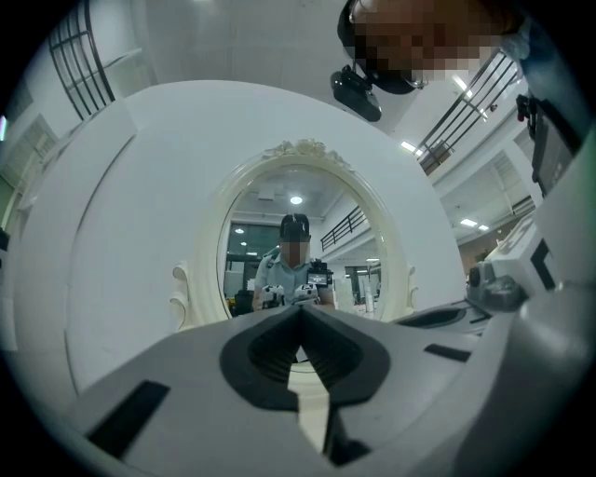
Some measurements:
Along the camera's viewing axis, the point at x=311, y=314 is 9 centimeters out.
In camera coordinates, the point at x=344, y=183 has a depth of 43 centimeters.
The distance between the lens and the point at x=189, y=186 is 33 centimeters.
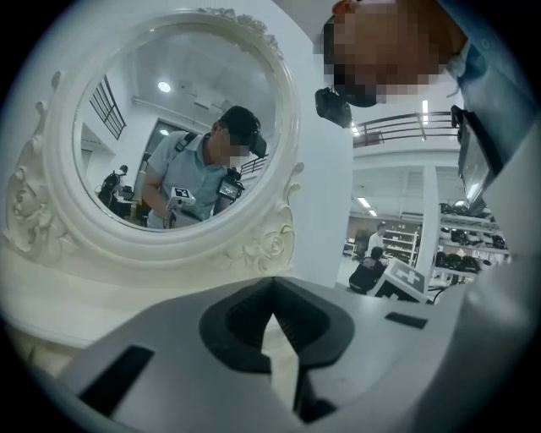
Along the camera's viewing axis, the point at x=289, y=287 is 9 centimeters out.
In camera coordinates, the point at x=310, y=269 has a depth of 48 centimeters.
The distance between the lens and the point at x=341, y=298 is 6 centimeters.
